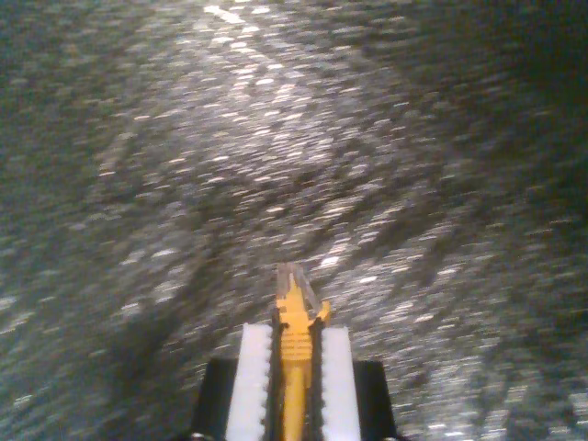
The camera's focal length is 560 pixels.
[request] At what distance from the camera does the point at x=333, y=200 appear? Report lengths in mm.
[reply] Close to 230 mm.
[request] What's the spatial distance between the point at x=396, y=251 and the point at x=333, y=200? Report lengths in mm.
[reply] Around 33 mm.
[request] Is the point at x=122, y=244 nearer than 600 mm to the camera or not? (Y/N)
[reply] Y
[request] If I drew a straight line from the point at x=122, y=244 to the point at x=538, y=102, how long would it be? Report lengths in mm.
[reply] My estimate is 180 mm.
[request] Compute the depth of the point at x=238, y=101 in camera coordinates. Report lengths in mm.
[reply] The point at x=238, y=101 sits about 233 mm away.
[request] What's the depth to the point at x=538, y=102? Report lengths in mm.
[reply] Roughly 233 mm from the viewpoint.
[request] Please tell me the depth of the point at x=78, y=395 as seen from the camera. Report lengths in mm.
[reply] It's 222 mm away.
